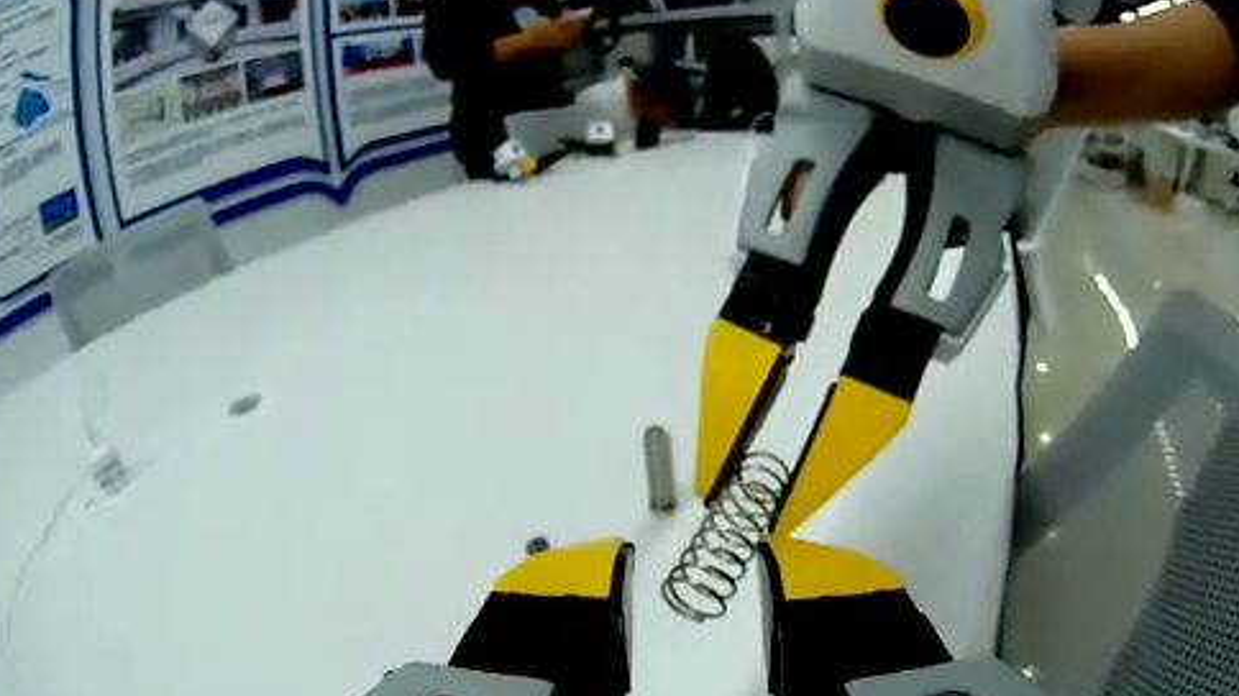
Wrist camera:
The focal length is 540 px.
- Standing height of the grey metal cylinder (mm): 55
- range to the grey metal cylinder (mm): 280
